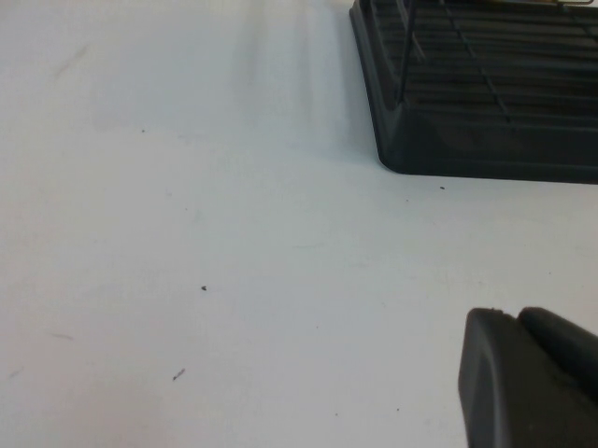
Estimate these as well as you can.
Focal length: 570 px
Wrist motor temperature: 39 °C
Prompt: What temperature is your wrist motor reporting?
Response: 39 °C

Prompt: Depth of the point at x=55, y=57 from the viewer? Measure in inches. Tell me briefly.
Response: Close to 19.1 inches.

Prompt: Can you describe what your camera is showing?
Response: A white, lightly marked surface with a black rack-like object at the top right and a dark gripper part at the bottom right.

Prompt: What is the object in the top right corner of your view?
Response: A black rack with bars

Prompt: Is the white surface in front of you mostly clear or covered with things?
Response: It is mostly clear, with just a few small dark specks and marks.

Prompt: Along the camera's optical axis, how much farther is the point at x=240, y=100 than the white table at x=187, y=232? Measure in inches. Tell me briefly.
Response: The point at x=240, y=100 is 4.3 inches farther back.

